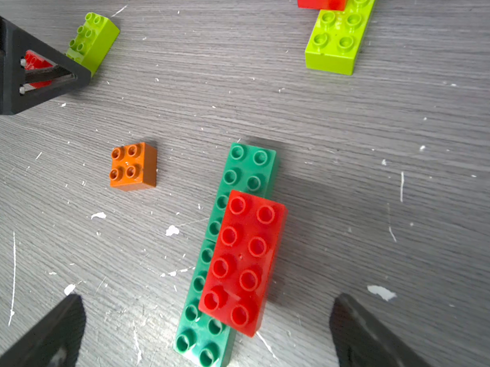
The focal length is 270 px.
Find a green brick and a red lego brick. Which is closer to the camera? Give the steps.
Green brick: at (339, 26), depth ≈ 17.9 cm
Red lego brick: at (232, 299), depth ≈ 14.2 cm
Compare the depths: 14.2 < 17.9
Answer: red lego brick
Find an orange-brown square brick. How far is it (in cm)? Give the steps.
Pixel: (134, 159)
Opposite edges: (133, 144), (133, 189)
Span in the image = 189 − 144 = 45 px
Real span ≈ 3.4 cm
Distance = focal length × real span / span in the image = 270 × 3.4 / 45 = 20.4 cm
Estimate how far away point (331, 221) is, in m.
0.165
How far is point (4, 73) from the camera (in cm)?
21.5
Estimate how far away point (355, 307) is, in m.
0.083
